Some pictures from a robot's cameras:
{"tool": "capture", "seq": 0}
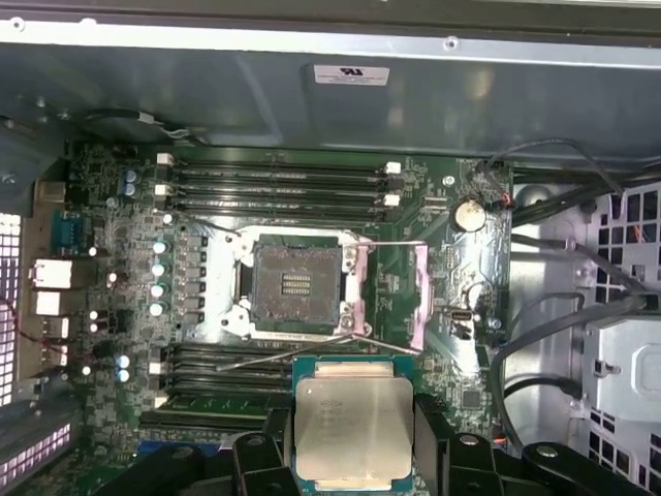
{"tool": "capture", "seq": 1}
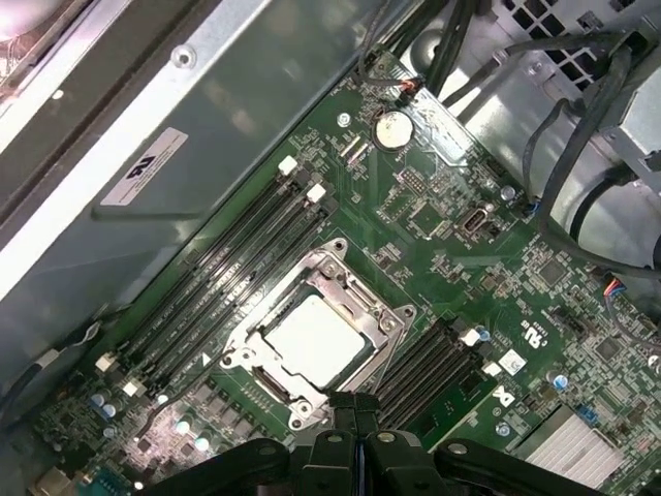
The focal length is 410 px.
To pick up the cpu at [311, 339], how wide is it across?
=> I'd estimate 4.3 centimeters.
